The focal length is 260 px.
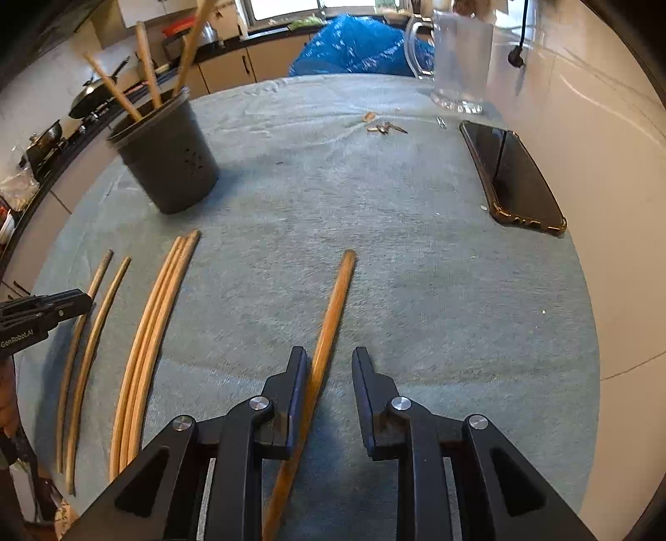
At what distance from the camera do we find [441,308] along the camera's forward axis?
13.4 centimetres

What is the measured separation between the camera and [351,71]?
15.10 inches

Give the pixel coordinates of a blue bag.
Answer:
(354, 46)

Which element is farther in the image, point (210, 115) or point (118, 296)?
point (210, 115)

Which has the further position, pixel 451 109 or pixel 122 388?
pixel 451 109

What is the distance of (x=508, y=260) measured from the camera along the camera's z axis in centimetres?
14.2

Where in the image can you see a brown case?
(513,174)

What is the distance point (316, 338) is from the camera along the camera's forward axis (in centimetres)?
13.4

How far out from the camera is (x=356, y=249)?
158mm

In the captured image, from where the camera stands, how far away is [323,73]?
49.8 cm

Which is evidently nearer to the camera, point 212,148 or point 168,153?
point 168,153

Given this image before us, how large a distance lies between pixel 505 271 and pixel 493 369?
0.218 feet

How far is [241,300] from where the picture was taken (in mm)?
150

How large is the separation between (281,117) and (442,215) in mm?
237

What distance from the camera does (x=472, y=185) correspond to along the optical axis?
178 mm

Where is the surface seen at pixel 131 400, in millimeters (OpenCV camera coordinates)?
(-129, 75, 118)

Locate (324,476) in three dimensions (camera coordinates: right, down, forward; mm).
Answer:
(-2, 91, 99)

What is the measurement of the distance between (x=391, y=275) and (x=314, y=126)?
203 millimetres

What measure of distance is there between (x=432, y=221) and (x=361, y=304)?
80 mm

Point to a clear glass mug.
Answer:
(453, 58)
